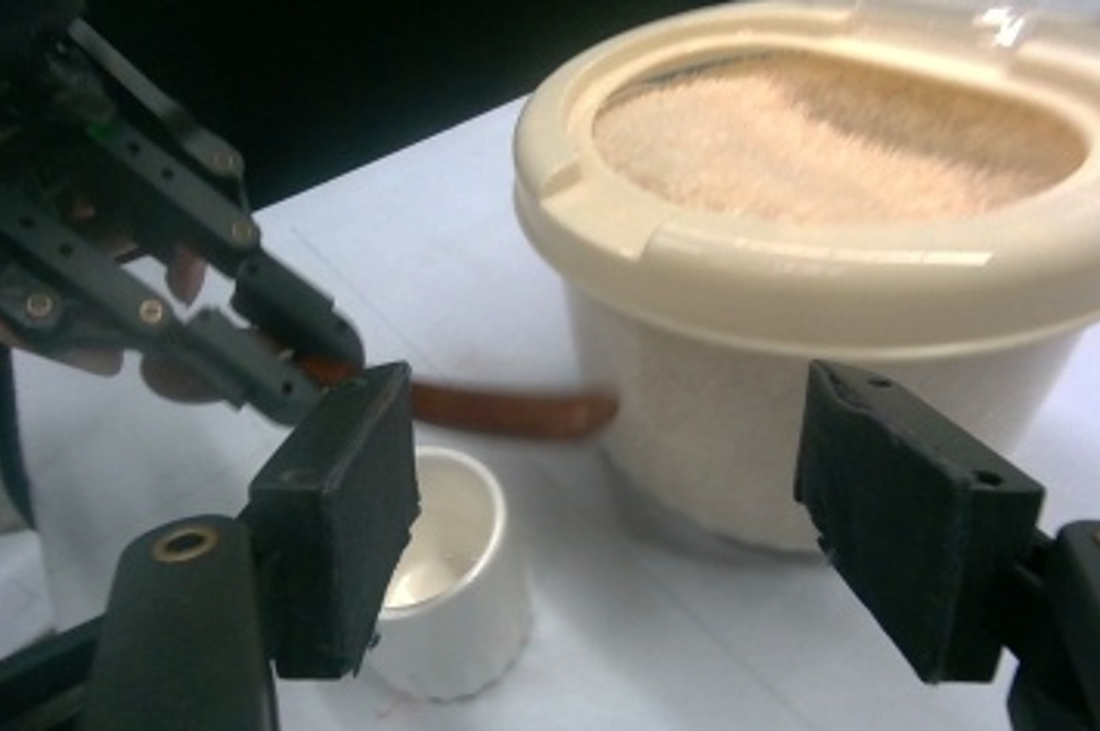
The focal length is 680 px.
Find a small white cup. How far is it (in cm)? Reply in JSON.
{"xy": [453, 617], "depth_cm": 19.8}
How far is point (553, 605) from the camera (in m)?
0.26
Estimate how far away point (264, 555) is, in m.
0.07
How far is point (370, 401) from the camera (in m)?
0.09
